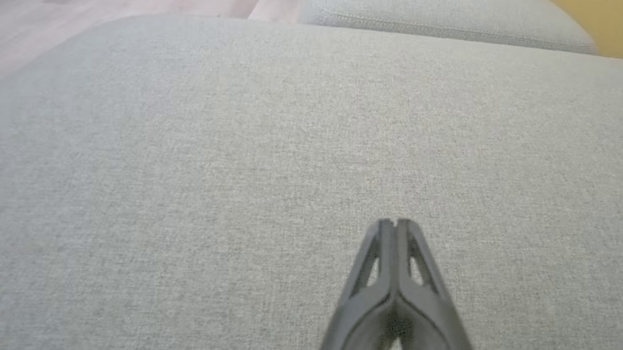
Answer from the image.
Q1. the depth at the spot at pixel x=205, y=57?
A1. 418 mm

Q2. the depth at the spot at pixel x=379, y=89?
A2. 365 mm

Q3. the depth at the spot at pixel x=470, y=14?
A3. 715 mm

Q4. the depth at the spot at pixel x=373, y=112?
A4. 334 mm

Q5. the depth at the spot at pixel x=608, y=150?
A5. 300 mm

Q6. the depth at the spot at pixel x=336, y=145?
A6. 301 mm

